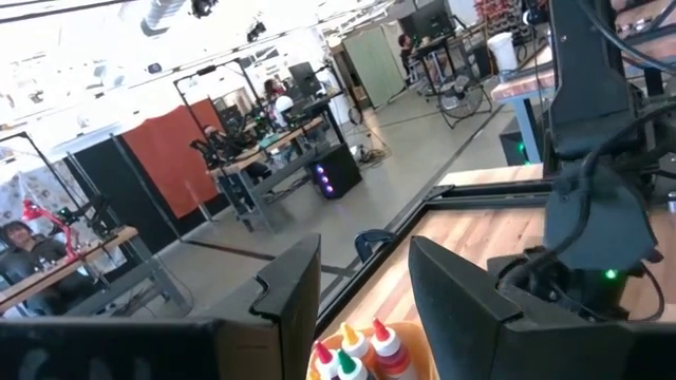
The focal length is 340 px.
<question>Seen from the camera, which is farther off, pixel <265, 74> or pixel <31, 118>?</question>
<answer>Pixel <265, 74></answer>
<question>What is the depth value of pixel <352, 93>? No need to be exact. Spell it out.</question>
<answer>Two hundred fourteen inches</answer>
<question>depth of pixel <656, 147> relative to pixel <282, 274>, how much more
No need to be exact. Spell it out.</question>
<answer>Seven inches</answer>
<question>For this image, determine the depth of pixel <434, 226>. No need to be exact. Spell it out.</question>
<answer>Twenty-nine inches</answer>
<question>How far does pixel <391, 250> lie from the point of view of this shot? No need to be exact. Spell it out.</question>
<answer>Twenty-eight inches</answer>
<question>how far pixel <31, 118> from pixel <391, 250>
No need to be exact. Spell it out.</question>
<answer>One hundred ninety inches</answer>
